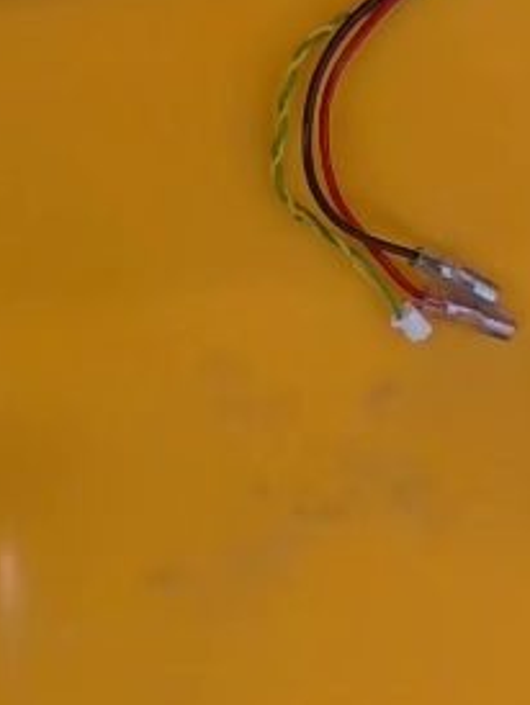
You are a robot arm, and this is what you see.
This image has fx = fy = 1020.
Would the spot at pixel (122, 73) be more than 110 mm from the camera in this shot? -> yep
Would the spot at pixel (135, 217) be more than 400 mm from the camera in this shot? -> nope
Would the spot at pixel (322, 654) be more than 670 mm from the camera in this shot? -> nope
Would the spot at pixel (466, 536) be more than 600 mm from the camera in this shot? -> nope
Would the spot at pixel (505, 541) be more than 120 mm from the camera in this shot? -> yep
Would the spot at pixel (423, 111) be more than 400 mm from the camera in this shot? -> nope
